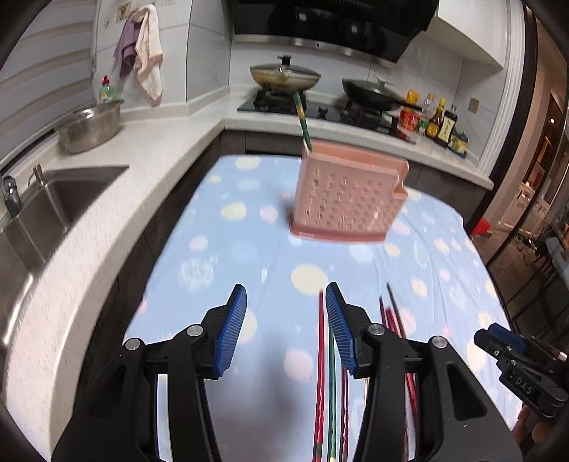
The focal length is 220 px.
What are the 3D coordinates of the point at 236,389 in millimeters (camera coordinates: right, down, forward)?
(-51, 167, 184)

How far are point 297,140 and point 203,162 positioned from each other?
341mm

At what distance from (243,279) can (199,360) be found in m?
0.227

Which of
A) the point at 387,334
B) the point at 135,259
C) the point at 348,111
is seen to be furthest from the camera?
the point at 348,111

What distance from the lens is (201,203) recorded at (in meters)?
0.393

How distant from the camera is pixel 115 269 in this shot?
22.8 centimetres

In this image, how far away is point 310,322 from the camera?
0.840 ft

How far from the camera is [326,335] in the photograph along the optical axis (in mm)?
245

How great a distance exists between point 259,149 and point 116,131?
20.53 inches

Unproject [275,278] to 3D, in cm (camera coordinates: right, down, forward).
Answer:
(-1.2, 6.5, 29.8)

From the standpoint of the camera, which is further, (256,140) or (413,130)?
(413,130)

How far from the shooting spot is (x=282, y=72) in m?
0.693

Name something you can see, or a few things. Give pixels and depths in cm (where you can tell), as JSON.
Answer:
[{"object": "sink", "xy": [52, 206]}, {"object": "steel bowl", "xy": [91, 124]}, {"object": "blue dotted tablecloth", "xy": [221, 255], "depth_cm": 31.1}, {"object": "pink perforated utensil basket", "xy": [345, 198], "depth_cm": 31.1}]

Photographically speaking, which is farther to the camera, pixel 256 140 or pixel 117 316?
pixel 256 140

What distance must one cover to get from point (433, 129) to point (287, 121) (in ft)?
2.990

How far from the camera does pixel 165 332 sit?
0.706 ft

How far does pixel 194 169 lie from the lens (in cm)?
48.9

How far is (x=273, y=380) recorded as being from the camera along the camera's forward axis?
0.647 feet
